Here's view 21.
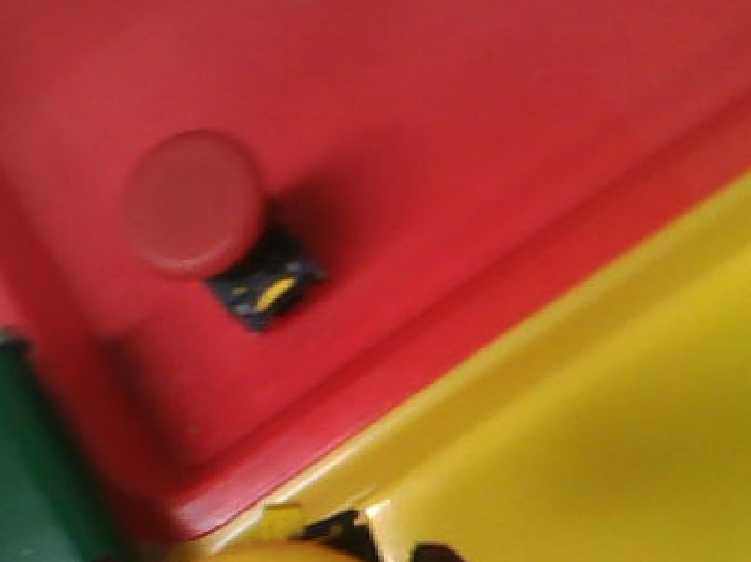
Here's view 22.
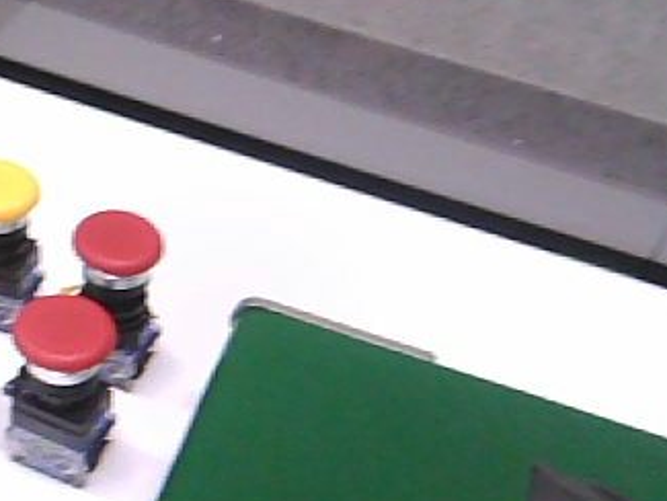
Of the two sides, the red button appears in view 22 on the left.
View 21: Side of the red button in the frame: left.
